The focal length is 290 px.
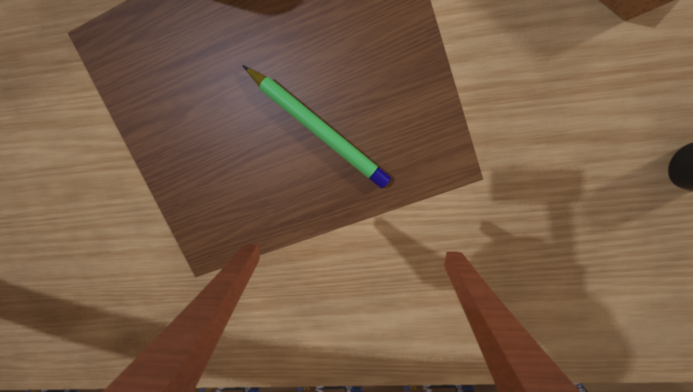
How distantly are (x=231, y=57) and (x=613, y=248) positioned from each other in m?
0.332

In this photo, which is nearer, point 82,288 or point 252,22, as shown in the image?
point 252,22

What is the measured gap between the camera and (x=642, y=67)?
0.196 meters

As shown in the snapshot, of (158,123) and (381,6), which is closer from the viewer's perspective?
(381,6)

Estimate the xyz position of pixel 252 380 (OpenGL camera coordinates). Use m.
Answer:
(-0.094, -0.185, -0.285)

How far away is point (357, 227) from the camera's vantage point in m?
0.240

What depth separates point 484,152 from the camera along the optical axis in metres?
0.217

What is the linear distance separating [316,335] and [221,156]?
7.16 inches

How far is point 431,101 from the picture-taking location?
0.212 meters

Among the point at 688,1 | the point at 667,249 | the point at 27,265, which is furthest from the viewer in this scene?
the point at 27,265

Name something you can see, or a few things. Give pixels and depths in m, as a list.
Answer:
- marker (319, 128): 0.212 m

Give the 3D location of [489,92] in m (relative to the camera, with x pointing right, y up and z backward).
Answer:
(0.104, 0.075, -0.208)

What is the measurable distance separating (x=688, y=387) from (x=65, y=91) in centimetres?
198.2

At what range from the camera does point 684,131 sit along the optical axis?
20.3 cm

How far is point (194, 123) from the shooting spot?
0.231 metres

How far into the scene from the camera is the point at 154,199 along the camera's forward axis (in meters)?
0.249

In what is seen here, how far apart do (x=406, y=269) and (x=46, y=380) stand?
40.5 centimetres

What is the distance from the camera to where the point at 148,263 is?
0.870ft
